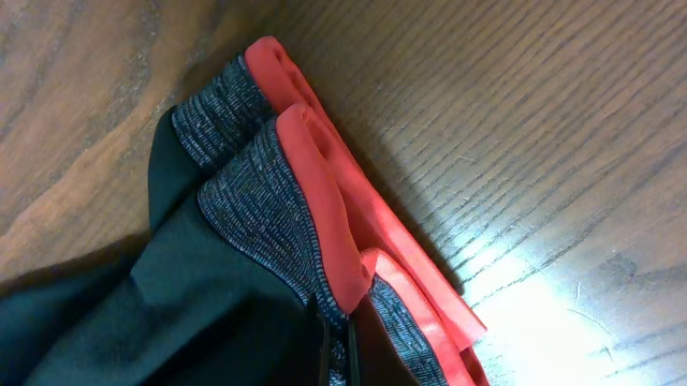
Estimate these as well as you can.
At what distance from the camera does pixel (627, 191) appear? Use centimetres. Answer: 15
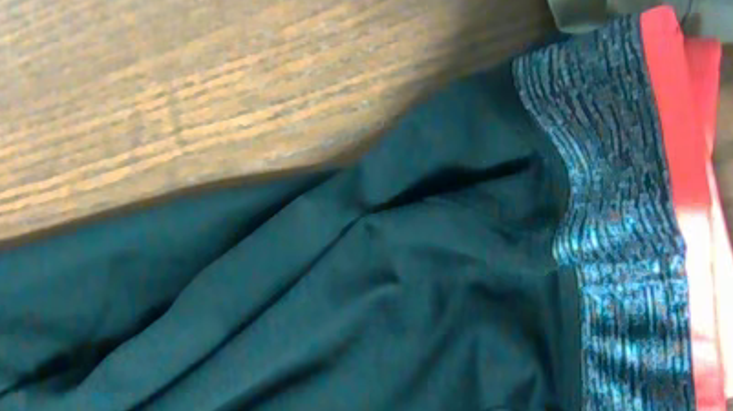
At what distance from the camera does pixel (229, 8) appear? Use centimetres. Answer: 27
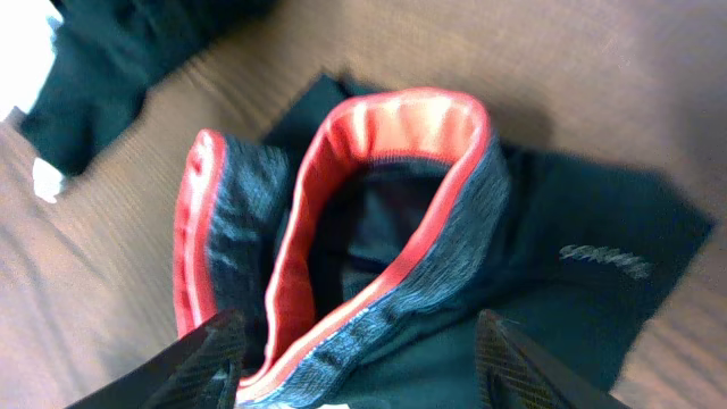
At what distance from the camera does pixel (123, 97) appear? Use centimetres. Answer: 33
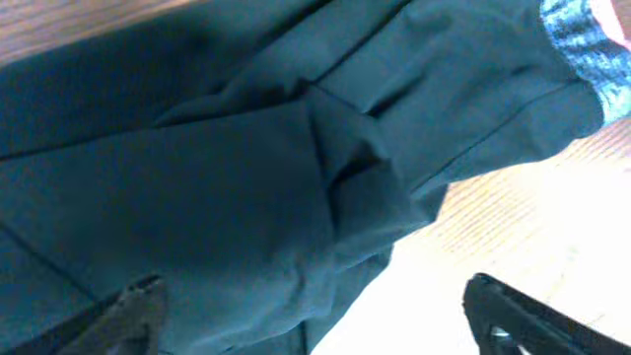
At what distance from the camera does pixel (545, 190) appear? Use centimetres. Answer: 24
